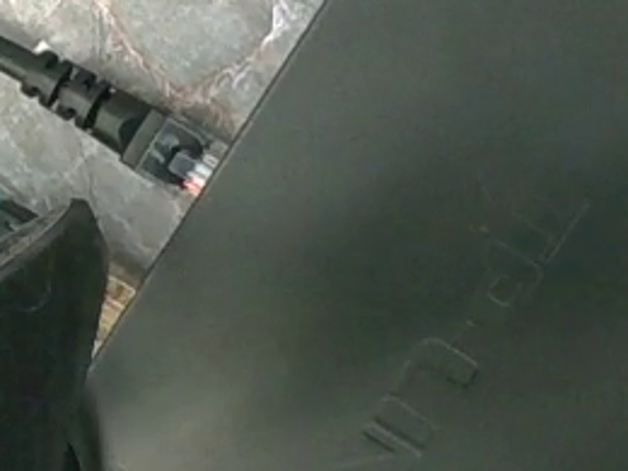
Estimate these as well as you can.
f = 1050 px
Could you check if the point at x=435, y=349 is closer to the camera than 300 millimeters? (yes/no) Yes.
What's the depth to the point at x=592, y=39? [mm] 167 millimeters.
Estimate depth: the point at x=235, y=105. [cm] 19.7 centimeters.
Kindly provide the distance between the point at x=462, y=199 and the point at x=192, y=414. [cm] 5.7 centimeters.
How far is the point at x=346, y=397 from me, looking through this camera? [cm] 17.8 centimeters.
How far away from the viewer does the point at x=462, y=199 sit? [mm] 172 millimeters.
